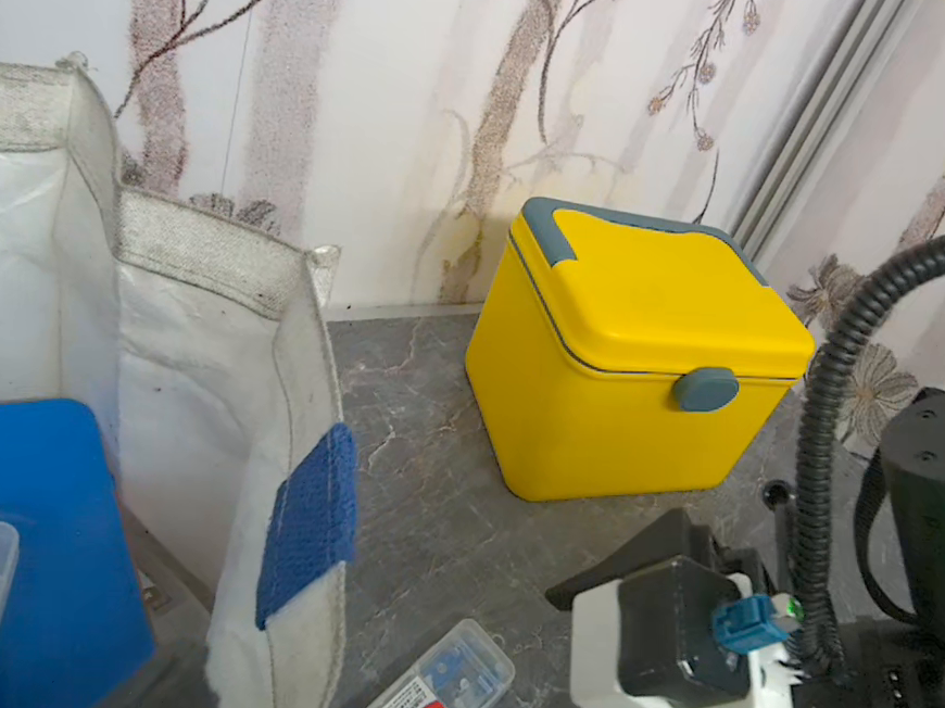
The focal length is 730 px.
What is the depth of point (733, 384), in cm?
48.8
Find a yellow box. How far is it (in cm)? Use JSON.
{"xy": [637, 356], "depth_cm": 44.7}
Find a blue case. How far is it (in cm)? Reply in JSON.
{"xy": [28, 451], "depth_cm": 28.9}
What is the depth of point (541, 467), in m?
0.487
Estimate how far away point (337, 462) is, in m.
0.192
